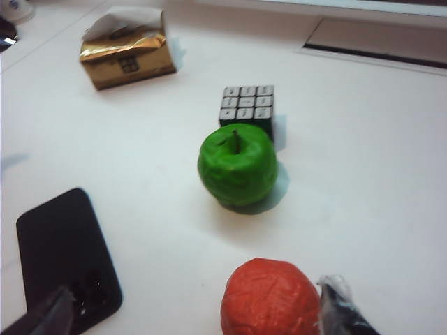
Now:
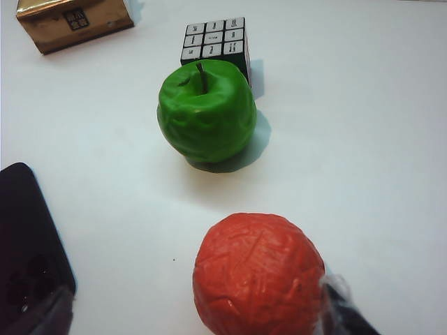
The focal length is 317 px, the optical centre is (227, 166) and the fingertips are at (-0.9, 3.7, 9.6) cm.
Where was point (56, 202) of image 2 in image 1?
[108, 225]
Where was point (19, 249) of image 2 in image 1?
[78, 262]
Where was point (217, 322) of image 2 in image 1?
out of view
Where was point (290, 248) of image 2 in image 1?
[298, 293]
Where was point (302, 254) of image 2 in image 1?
[306, 298]
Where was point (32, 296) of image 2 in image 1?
[88, 303]
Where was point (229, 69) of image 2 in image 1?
[258, 135]
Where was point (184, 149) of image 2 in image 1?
[217, 195]
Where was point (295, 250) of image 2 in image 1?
[302, 295]
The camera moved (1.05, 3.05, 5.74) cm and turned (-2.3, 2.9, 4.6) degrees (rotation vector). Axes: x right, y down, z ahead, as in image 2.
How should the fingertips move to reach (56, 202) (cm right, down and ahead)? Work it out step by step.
Same point in image 1: (108, 225)
Lens distortion: small
Without the rotation = (108, 225) rotated by (2.3, -2.9, -4.6) degrees = (95, 223)
Parallax in x = 95 − 56 = 39 px
Pixels from centre = 95 − 227 = -132 px
Depth = (focal length × move right − pixels from centre × move ahead) ÷ parallax = (317 × 1.05 − (-132) × 5.74) ÷ 39 = (332.85 − (-757.68)) ÷ 39 = 1090.53 ÷ 39 = 28.0 cm
Right of the camera ≈ -15.0 cm
Down from the camera ≈ 3.2 cm
From the fingertips = (right, down, depth) − fingertips = (-15.0, 3.2, 28.0) − (-0.9, 3.7, 9.6) = (-14.1, -0.5, 18.4) cm
Is that point where the fingertips would close? no
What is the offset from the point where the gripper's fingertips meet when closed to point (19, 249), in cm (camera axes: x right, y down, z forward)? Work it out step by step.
Same point in image 1: (78, 262)
Lens distortion: small
Without the rotation = (78, 262) rotated by (2.3, -2.9, -4.6) degrees = (68, 263)
Parallax in x = 68 − 19 = 49 px
Pixels from centre = 68 − 227 = -159 px
Depth = (focal length × move right − pixels from centre × move ahead) ÷ parallax = (317 × 1.05 − (-159) × 5.74) ÷ 49 = (332.85 − (-912.66)) ÷ 49 = 1245.51 ÷ 49 = 25.4 cm
Right of the camera = (x − centre x) × depth ÷ focal length = (19 − 227) × 25.4 ÷ 317 = -16.7 cm
Down from the camera = (y − centre y) × depth ÷ focal length = (249 − 166) × 25.4 ÷ 317 = 6.7 cm
From the fingertips = (right, down, depth) − fingertips = (-16.7, 6.7, 25.4) − (-0.9, 3.7, 9.6) = (-15.8, 3.0, 15.8) cm
Is that point where the fingertips would close? no
